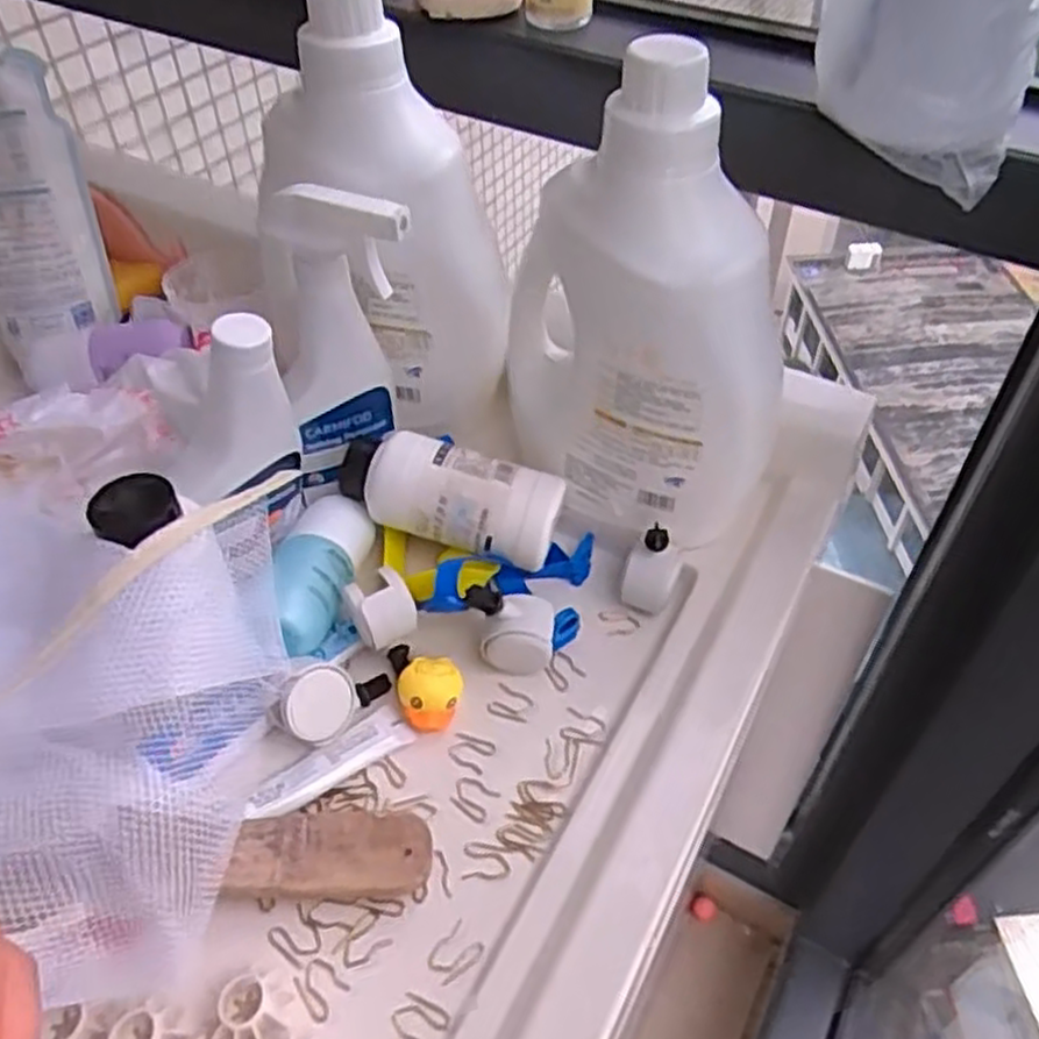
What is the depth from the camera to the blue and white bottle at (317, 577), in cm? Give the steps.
Opposite edges: (353, 500), (288, 655)
Actual span across the view ≈ 9.8 cm
Apparent span = √((353 − 288)² + (655 − 500)²) = 168 px
Focal length ≈ 890 px
Distance = focal length × actual span ÷ apparent span = 890 × 9.8 ÷ 168 = 51.9 cm
